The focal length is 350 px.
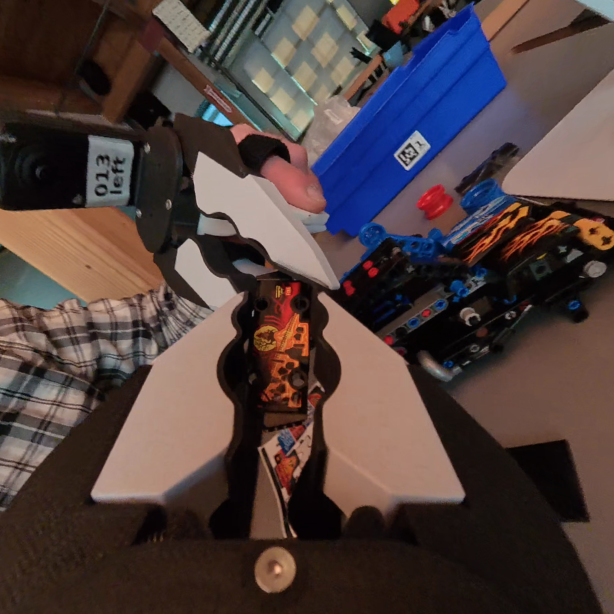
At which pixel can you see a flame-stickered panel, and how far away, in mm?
(280, 356), 130 mm

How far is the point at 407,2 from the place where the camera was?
194.74 inches

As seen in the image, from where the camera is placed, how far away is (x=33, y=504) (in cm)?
5.5

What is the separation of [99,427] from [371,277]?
15.6cm

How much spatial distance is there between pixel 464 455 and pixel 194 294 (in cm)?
16.0

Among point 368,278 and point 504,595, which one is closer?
point 504,595

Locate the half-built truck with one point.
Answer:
[494,277]

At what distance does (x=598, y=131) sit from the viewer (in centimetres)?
27.7

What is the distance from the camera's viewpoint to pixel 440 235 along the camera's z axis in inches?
8.71

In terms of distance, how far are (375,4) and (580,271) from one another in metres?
6.535

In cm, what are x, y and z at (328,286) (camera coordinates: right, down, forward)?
(0.7, -0.8, 14.1)

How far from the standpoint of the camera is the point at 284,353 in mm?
130

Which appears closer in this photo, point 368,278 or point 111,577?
point 111,577

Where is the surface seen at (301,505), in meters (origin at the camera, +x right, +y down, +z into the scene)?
(-0.005, 0.139, 0.235)

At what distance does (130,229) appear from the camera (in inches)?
32.88

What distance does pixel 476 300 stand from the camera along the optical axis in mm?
202

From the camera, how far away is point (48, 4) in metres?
3.327

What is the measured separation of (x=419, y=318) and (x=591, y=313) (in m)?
0.083

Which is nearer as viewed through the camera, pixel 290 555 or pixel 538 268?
pixel 290 555
